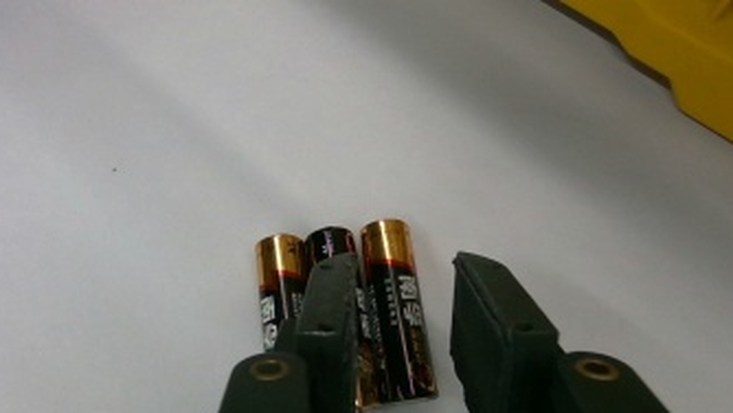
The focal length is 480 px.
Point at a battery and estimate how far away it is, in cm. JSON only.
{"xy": [393, 293], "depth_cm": 12.7}
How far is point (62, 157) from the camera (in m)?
0.158
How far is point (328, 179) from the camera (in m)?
0.152
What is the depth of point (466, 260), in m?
0.097
